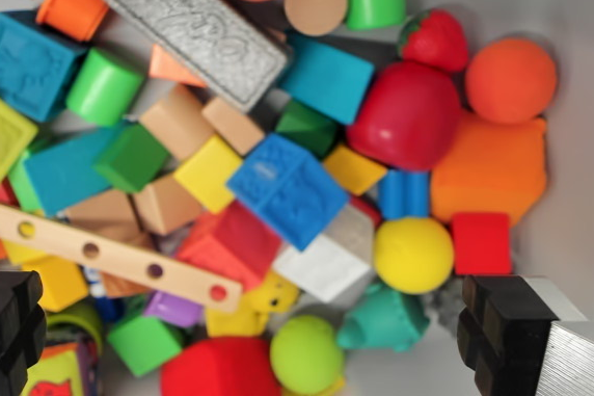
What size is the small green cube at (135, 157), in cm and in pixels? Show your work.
True size ≈ 4.6 cm
Edges: (111, 183), (154, 137)
Size in the image = √((154 − 111)² + (183 − 137)²) = 63 px
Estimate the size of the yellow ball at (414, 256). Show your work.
True size ≈ 5.8 cm
Edges: (374, 256), (453, 256)
Size in the image = 453 − 374 = 79 px
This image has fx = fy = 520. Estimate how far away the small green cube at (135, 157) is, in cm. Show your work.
Distance = focal length × true size ÷ size in the image = 520 × 4.6 ÷ 63 = 38.0 cm
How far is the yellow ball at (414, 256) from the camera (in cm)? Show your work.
Distance = focal length × true size ÷ size in the image = 520 × 5.8 ÷ 79 = 38.2 cm
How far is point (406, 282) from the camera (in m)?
0.398
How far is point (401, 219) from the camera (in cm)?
40.6
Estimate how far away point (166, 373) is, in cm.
44.1
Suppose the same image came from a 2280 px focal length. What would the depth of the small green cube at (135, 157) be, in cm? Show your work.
Distance = focal length × true size ÷ size in the image = 2280 × 4.6 ÷ 63 = 166.5 cm
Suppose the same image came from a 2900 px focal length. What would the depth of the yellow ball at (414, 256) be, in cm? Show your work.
Distance = focal length × true size ÷ size in the image = 2900 × 5.8 ÷ 79 = 212.9 cm
